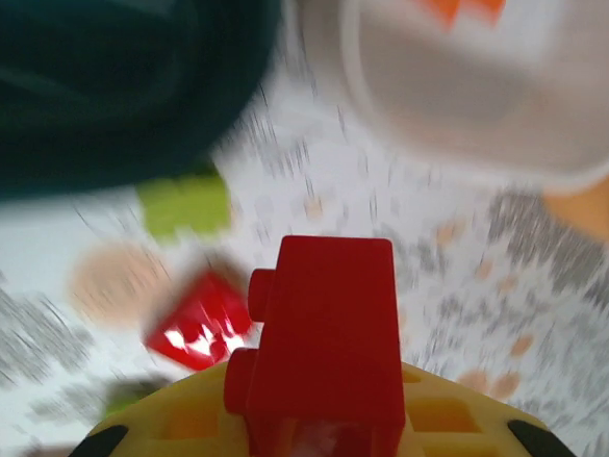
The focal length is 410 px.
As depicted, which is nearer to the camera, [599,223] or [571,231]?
[599,223]

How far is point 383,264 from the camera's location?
82mm

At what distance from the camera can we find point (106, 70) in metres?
0.151

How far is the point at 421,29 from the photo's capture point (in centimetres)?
19.1

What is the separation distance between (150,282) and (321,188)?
0.305ft

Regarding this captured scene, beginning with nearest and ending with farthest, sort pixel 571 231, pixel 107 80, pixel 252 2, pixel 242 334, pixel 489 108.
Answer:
pixel 252 2 < pixel 107 80 < pixel 242 334 < pixel 489 108 < pixel 571 231

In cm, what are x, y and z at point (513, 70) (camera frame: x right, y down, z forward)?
(11.4, -8.6, 21.8)

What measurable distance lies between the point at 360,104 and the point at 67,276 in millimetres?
153

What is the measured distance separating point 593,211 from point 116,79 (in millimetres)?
239

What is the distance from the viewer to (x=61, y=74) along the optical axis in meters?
0.146

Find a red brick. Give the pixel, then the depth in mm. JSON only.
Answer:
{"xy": [327, 338], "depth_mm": 69}

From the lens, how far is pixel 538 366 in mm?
330

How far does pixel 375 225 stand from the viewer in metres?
0.223

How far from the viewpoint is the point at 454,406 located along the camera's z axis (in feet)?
0.227

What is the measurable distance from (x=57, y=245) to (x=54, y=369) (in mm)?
62

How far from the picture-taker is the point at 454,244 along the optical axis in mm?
249

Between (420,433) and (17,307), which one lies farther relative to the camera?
(17,307)

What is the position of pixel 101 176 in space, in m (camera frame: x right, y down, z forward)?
(-0.054, -0.014, 0.109)
